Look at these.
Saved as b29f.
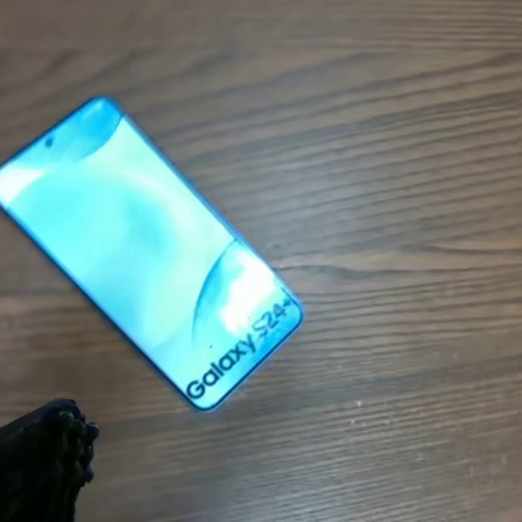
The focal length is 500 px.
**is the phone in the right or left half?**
Left

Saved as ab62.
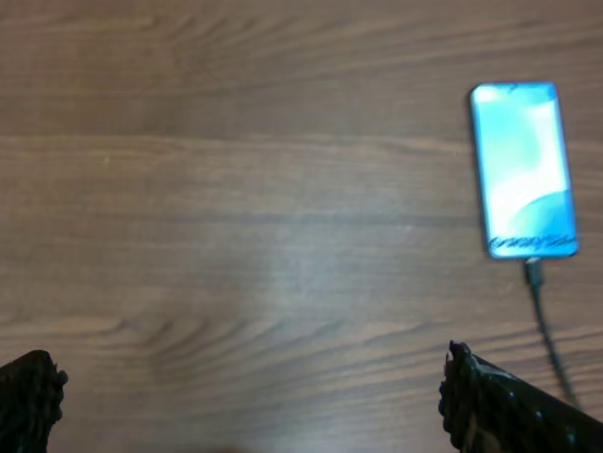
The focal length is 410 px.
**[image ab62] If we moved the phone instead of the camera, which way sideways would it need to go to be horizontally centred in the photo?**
Left

